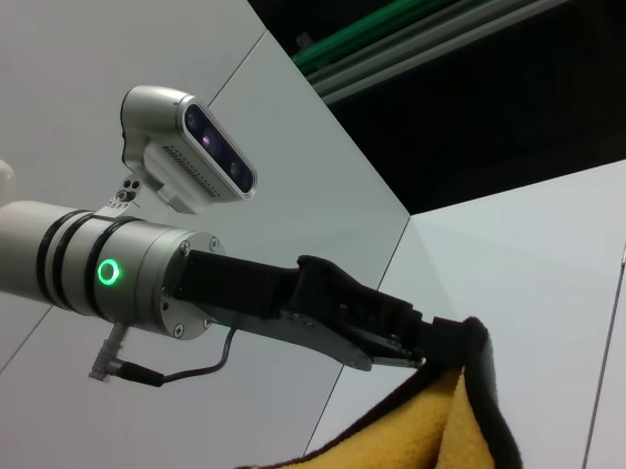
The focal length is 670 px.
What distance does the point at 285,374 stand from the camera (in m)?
0.905

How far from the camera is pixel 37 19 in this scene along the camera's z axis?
2.354 ft

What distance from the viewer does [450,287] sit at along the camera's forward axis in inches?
36.57

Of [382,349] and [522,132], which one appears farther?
[522,132]

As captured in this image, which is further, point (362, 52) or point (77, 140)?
point (362, 52)

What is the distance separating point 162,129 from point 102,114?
1.282 ft

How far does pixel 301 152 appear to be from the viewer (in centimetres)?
95.9

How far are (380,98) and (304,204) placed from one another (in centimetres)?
152.3

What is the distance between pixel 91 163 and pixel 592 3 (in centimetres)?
165.1

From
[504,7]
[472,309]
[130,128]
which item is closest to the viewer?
[130,128]

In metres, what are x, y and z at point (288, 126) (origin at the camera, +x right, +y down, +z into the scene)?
(-0.035, -0.151, 0.945)

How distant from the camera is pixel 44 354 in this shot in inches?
27.50

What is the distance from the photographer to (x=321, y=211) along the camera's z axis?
0.973m

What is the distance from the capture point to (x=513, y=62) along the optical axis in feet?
6.966

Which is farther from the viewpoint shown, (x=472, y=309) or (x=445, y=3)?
(x=445, y=3)

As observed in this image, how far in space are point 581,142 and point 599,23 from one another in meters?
0.439

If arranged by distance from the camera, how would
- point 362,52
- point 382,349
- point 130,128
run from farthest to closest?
point 362,52 > point 130,128 > point 382,349

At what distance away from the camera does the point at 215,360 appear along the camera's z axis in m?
0.833

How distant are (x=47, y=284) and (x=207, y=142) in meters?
0.123

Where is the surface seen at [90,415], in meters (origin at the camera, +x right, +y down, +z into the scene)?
(-0.237, 0.193, 0.725)

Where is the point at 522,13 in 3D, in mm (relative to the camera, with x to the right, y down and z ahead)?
(557, -589, 1800)

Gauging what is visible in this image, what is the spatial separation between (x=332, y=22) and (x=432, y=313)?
1643 mm

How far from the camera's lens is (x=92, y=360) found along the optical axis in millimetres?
731
